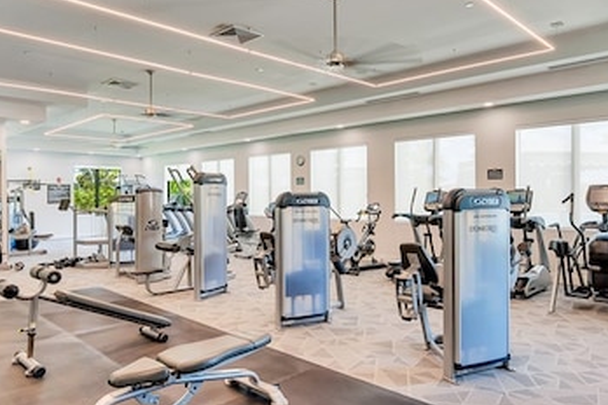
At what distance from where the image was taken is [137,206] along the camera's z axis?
26.6 feet

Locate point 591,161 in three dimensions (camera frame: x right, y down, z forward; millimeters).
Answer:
(4506, -655, 7625)

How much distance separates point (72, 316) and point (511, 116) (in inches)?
294

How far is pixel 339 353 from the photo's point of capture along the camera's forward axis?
14.5 feet

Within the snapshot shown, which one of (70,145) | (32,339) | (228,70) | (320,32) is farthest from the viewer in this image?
(70,145)

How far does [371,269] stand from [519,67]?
438 centimetres

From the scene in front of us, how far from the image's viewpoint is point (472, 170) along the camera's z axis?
9034 millimetres

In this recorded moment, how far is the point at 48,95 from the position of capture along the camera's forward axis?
9302mm

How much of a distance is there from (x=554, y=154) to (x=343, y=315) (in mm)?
4792

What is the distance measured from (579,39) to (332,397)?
18.7ft

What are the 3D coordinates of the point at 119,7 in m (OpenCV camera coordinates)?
(-2.05, -2.17, 5.22)

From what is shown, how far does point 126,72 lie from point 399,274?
5.94 meters

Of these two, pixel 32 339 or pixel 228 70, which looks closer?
pixel 32 339

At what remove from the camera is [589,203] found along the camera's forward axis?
20.7 feet

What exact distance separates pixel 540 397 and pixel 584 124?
565cm

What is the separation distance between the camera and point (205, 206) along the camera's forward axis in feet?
22.0

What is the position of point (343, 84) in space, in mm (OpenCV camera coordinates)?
(754, -2311, 9309)

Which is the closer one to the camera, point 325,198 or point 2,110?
point 325,198

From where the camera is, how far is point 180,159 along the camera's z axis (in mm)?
16513

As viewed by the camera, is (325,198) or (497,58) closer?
(325,198)

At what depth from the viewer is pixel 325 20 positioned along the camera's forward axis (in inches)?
228

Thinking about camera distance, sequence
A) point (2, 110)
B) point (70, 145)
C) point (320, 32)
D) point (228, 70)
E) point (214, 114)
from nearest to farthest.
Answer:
1. point (320, 32)
2. point (228, 70)
3. point (2, 110)
4. point (214, 114)
5. point (70, 145)

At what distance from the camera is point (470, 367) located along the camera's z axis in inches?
150
